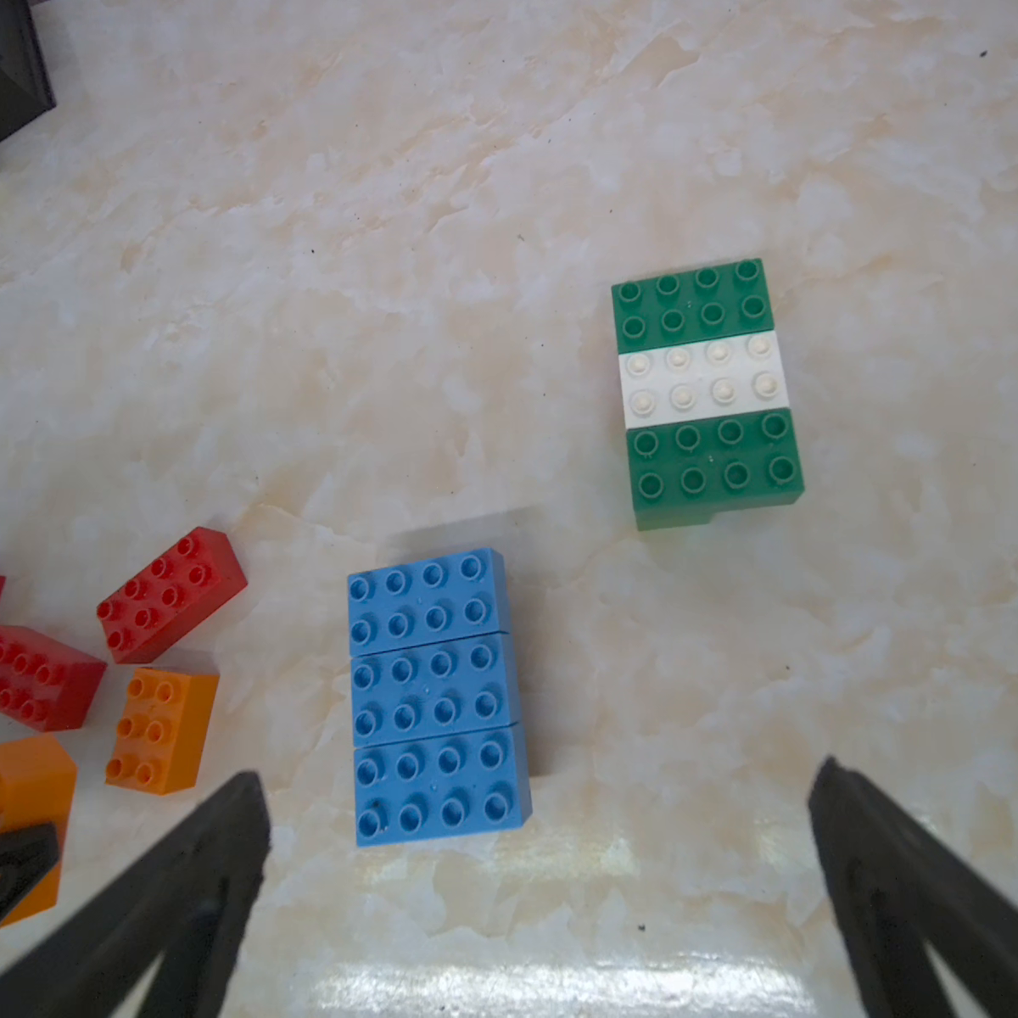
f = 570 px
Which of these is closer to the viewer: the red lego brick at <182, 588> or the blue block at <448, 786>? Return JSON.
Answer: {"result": "blue block"}
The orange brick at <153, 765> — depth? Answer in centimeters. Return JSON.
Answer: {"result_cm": 25.4}
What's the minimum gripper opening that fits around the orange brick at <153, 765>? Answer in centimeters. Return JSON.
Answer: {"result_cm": 3.8}
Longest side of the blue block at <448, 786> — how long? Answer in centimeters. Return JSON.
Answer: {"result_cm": 6.7}
